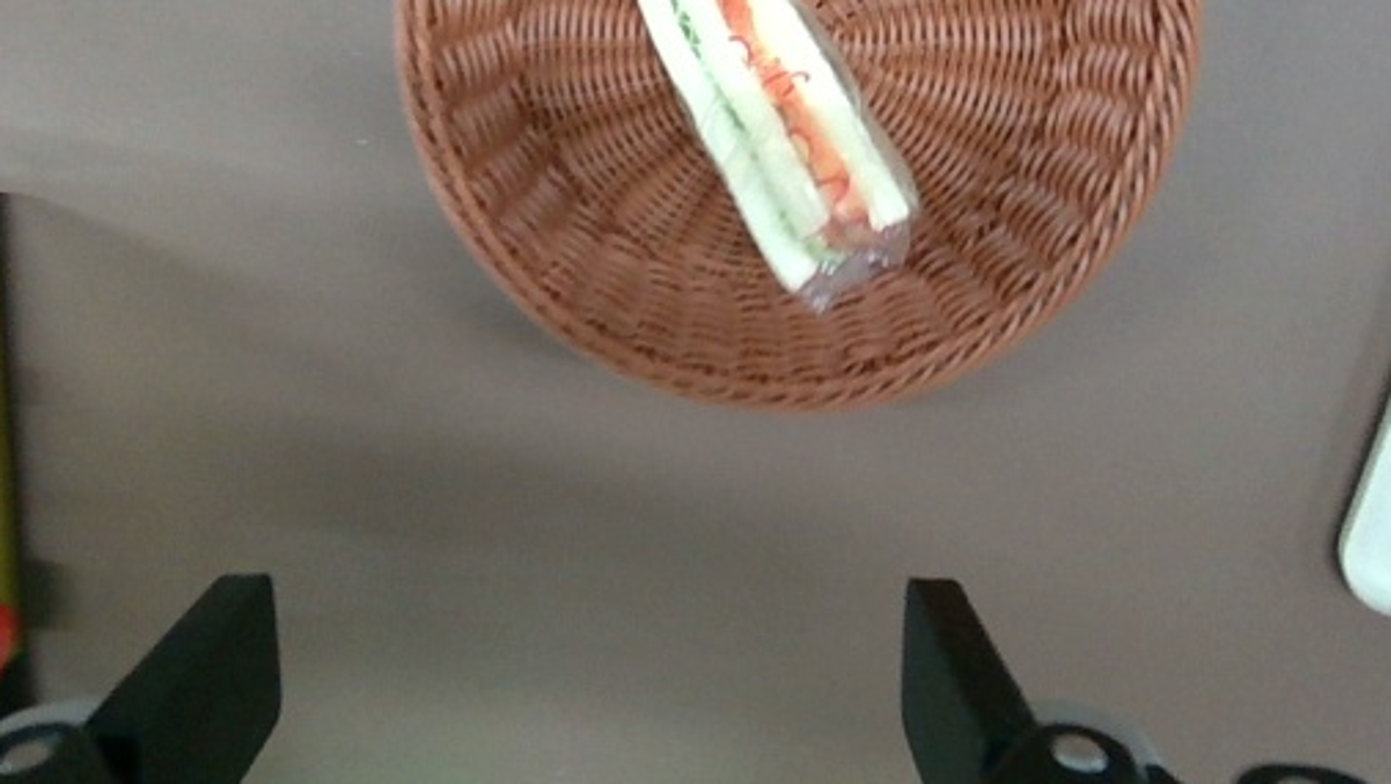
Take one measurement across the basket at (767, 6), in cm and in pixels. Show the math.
Actual size ≈ 28.8 cm
Edges: (399, 6), (1197, 6)
Size in the image = 1197 - 399 = 798 px
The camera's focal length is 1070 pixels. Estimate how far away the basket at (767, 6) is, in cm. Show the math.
Distance from the camera = focal length · actual size / size in the image = 1070 · 28.8 / 798 = 38.6 cm
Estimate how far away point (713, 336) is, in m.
0.453
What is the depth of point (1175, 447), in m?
0.490
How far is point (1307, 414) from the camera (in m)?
0.479
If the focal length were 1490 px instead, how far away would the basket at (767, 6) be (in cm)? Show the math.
Distance from the camera = focal length · actual size / size in the image = 1490 · 28.8 / 798 = 53.8 cm
